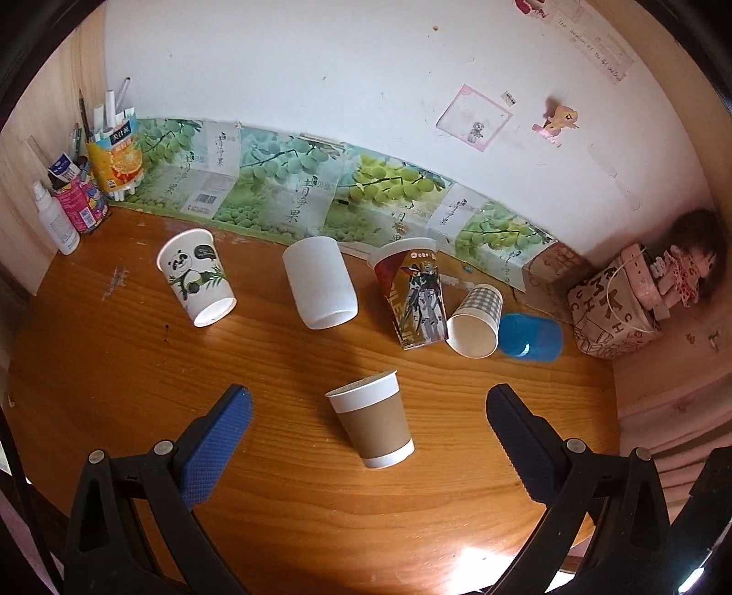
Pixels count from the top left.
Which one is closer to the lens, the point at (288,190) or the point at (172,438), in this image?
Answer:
point at (172,438)
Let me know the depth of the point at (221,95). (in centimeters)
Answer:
25.3
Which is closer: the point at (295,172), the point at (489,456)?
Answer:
point at (489,456)
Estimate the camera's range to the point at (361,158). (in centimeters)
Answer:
34.4
